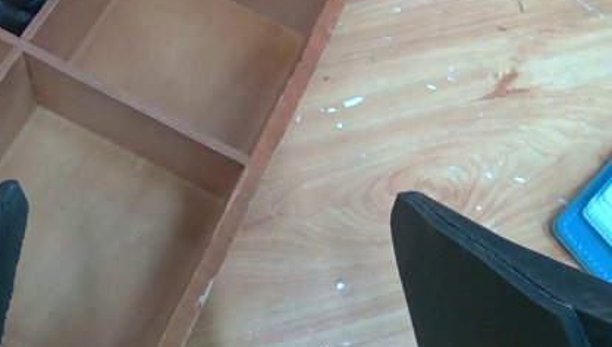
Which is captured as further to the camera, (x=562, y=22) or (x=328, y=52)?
(x=562, y=22)

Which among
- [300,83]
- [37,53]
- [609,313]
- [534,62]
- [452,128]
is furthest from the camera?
[534,62]

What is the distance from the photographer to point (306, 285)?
0.818ft

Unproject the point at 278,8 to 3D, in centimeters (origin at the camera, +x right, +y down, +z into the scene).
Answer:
(-1.2, -6.9, 26.3)

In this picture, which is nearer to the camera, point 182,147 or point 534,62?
point 182,147

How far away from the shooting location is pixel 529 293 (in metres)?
0.094

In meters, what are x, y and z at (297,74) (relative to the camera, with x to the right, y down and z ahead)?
(-0.004, -0.034, 0.218)

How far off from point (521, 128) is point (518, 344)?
21.7 cm

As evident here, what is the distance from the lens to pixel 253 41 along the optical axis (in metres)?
0.267

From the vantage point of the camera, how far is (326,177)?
10.42 inches

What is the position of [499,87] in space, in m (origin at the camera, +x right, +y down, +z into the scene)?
(0.086, -0.040, 0.301)

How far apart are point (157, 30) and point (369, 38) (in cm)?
9.6

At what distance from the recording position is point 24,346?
210mm

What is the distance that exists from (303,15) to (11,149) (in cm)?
12.8

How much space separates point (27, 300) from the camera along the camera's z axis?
0.701ft

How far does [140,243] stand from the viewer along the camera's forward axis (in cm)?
23.0

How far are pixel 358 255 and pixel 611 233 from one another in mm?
104

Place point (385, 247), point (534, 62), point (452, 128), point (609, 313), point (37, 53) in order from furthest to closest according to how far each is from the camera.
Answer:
point (534, 62) > point (452, 128) > point (385, 247) > point (37, 53) > point (609, 313)

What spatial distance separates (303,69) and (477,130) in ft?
0.347

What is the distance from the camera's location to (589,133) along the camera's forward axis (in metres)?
0.306

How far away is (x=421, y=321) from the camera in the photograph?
0.444ft

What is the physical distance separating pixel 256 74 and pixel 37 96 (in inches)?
3.50

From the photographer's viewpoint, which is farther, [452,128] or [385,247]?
[452,128]
